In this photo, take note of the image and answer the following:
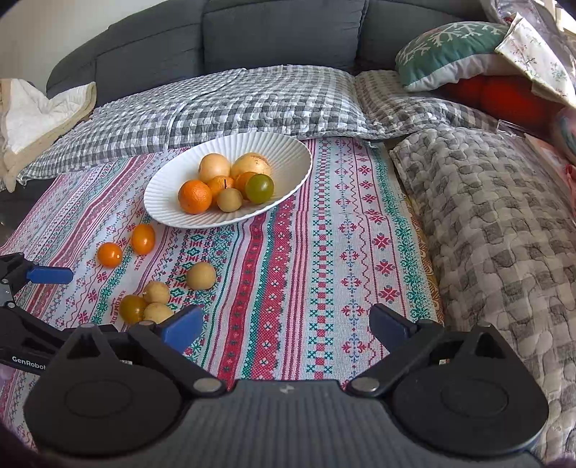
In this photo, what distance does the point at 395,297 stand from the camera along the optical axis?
0.676ft

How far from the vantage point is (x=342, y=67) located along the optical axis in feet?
2.364

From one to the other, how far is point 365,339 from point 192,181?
22.6 centimetres

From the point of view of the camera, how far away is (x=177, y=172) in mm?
345

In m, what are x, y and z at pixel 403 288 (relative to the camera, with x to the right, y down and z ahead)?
(0.100, 0.037, 0.211)

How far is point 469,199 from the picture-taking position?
215 mm

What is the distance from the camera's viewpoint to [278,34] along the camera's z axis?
0.678m

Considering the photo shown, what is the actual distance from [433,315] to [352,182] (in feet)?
0.655

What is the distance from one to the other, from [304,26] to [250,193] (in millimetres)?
758

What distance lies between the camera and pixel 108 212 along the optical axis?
34.7cm

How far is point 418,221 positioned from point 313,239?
132 millimetres

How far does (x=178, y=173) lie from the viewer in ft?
1.134

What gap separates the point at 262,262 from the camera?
0.252 m

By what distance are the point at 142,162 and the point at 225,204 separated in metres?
0.304

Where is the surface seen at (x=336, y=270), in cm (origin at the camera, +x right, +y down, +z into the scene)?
(4.5, 2.4, 23.8)

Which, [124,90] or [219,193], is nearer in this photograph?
[219,193]

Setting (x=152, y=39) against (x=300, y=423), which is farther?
(x=152, y=39)

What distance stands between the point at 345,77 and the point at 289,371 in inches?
30.66

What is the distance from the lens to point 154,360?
0.064 meters

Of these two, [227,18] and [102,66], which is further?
[102,66]

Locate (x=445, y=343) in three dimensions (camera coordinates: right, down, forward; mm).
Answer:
(52, 33, 72)

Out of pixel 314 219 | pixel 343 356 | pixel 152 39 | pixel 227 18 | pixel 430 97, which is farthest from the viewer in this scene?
pixel 152 39

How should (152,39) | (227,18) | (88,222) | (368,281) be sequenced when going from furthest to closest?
(152,39) → (227,18) → (88,222) → (368,281)
